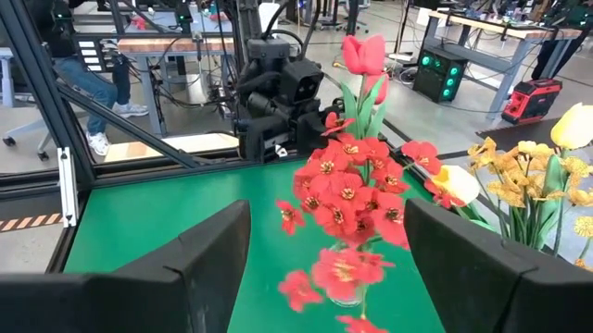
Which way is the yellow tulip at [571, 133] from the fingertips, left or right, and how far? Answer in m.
right 0.262 metres

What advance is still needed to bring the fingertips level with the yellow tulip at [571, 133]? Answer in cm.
about 19.1 centimetres

